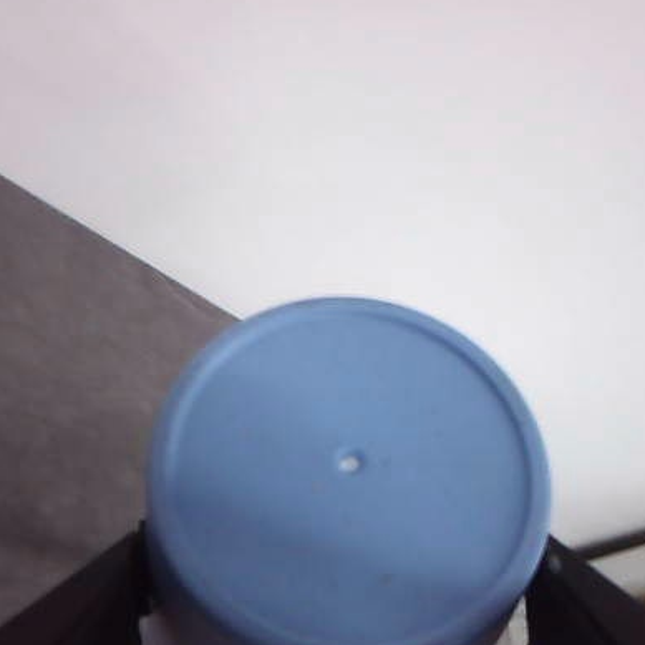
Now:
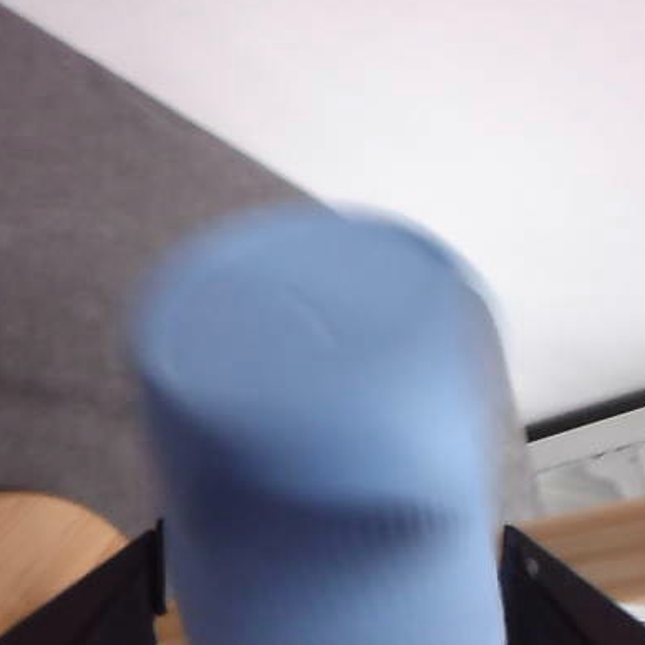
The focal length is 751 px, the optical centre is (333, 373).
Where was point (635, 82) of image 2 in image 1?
[592, 289]
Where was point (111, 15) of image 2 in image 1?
[163, 231]
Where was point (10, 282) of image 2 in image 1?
[69, 457]
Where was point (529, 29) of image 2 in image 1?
[503, 250]
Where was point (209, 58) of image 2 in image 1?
[239, 263]
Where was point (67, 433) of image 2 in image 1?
hidden
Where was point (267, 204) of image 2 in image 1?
hidden
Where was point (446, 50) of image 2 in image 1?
[435, 263]
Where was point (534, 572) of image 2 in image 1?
on the gripper
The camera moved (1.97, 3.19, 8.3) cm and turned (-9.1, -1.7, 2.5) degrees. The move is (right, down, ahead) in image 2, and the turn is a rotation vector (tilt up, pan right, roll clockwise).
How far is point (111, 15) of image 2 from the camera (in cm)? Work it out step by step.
In image 1: (163, 231)
Lens distortion: small
With the camera's turn undone = (163, 231) rotated by (9.1, 1.7, -2.5) degrees = (171, 111)
Disparity in y = 111 − 15 = 96 px
Pixels from centre = 111 − 373 = -262 px
Depth = (focal length × move down − pixels from centre × move ahead) ÷ disparity = (751 × 3.19 − (-262) × 8.3) ÷ 96 = (2395.69 − (-2174.6)) ÷ 96 = 4570.29 ÷ 96 = 47.6 cm
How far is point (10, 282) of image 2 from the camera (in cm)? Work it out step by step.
In image 1: (69, 457)
Lens distortion: small
With the camera's turn undone = (69, 457) rotated by (9.1, 1.7, -2.5) degrees = (97, 348)
Disparity in x = 97 − 10 = 87 px
Pixels from centre = 97 − 333 = -236 px
Depth = (focal length × move right − pixels from centre × move ahead) ÷ disparity = (751 × 1.97 − (-236) × 8.3) ÷ 87 = (1479.47 − (-1958.8)) ÷ 87 = 3438.27 ÷ 87 = 39.5 cm
